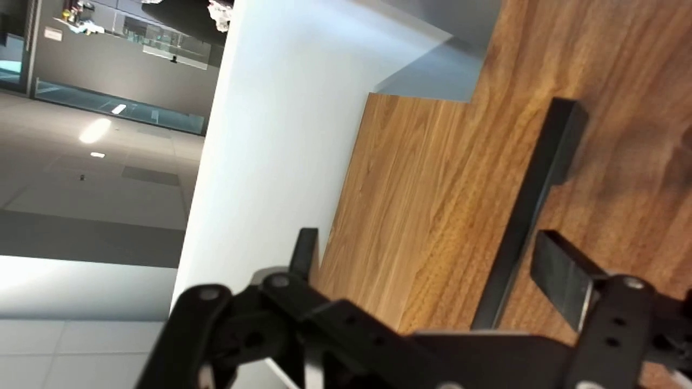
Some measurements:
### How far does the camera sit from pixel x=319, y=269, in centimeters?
100cm or so.

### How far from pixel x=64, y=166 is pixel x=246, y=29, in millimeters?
Around 3855mm.

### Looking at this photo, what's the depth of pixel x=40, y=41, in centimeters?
Close to 566cm.

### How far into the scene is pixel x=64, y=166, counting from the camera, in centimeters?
Roughly 375cm from the viewpoint.

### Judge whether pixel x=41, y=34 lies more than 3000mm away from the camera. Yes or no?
Yes.

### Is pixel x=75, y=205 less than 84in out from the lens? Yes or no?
No.

